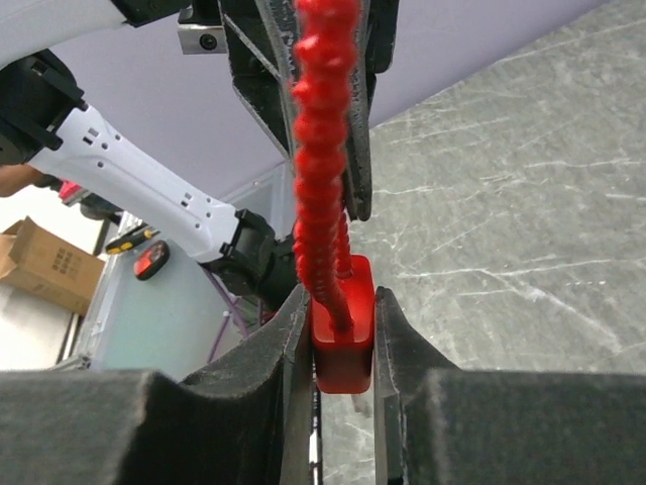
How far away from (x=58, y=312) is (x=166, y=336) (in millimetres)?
2416

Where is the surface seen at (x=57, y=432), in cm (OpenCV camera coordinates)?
(-1.9, 1.4, 3.3)

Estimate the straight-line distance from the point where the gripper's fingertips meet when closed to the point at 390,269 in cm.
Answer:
40.9

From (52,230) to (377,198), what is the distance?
295.7cm

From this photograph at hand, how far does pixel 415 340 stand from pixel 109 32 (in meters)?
0.71

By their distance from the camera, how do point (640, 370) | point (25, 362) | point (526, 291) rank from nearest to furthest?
point (640, 370) → point (526, 291) → point (25, 362)

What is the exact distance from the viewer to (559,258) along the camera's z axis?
42.5 cm

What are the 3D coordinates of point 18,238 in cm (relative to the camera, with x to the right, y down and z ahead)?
(-165.2, -2.0, 253.7)

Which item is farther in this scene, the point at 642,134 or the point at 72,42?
the point at 72,42

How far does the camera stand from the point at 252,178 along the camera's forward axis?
2.829 ft

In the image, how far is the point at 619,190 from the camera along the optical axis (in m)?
0.42

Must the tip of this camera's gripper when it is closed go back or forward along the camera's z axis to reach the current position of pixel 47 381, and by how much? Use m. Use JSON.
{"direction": "back", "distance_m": 0.113}

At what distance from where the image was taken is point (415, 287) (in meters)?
0.51

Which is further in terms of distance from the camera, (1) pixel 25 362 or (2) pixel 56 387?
(1) pixel 25 362

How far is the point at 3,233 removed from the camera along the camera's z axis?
2.60m

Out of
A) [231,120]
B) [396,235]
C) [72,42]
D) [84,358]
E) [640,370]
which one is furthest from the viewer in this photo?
[84,358]

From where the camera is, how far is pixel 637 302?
362mm

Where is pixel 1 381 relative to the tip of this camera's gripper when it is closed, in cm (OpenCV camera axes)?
(-3.3, -0.7, -11.3)

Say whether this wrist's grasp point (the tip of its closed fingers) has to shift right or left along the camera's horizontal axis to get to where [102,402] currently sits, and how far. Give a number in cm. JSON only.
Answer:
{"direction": "left", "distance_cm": 2.5}

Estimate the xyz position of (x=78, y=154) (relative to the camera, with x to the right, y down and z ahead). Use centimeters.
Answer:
(-21.9, -8.0, 41.3)

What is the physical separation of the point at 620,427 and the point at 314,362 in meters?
0.08

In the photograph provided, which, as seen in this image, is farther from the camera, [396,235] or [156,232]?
[156,232]

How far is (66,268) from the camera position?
8.853 feet

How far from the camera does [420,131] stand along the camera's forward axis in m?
0.66

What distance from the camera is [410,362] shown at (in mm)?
80

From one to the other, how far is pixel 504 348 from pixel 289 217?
417 millimetres

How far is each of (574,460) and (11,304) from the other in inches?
121.58
